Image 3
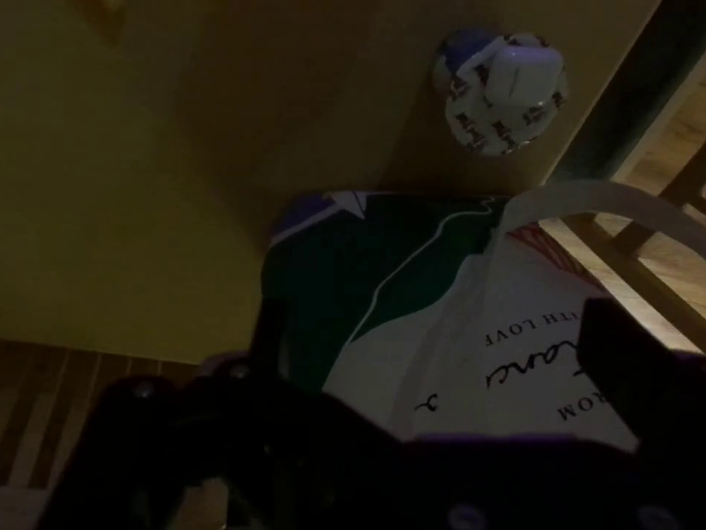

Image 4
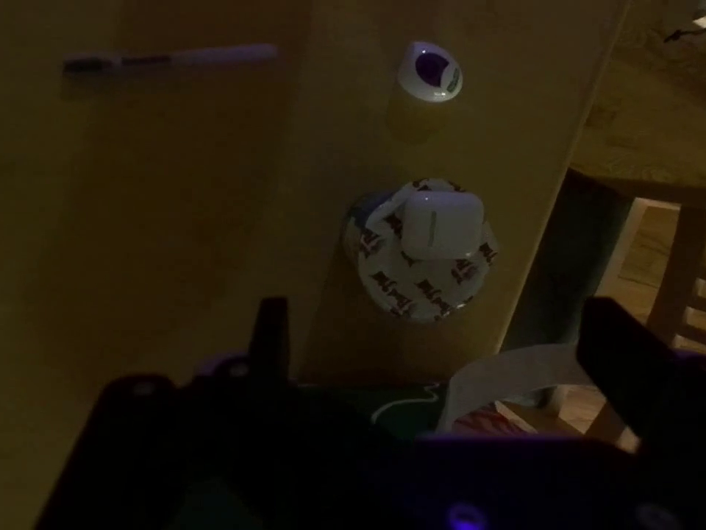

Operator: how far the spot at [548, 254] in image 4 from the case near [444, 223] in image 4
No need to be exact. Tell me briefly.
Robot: roughly 564 millimeters
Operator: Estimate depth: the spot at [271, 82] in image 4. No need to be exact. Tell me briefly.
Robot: Looks like 395 millimeters.
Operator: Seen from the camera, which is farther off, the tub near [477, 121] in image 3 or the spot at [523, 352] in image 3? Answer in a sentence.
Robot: My answer is the tub near [477, 121] in image 3.
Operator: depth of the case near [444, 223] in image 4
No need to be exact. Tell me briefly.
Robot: About 346 millimeters from the camera.
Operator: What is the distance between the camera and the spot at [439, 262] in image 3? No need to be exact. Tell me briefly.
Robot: Looks like 418 millimeters.
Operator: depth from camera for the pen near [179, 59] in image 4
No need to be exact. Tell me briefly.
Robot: Around 373 millimeters.
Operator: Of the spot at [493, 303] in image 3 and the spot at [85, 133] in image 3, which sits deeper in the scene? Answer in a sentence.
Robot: The spot at [85, 133] in image 3 is more distant.
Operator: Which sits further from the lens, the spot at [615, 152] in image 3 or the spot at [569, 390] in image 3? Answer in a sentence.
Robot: That's the spot at [615, 152] in image 3.
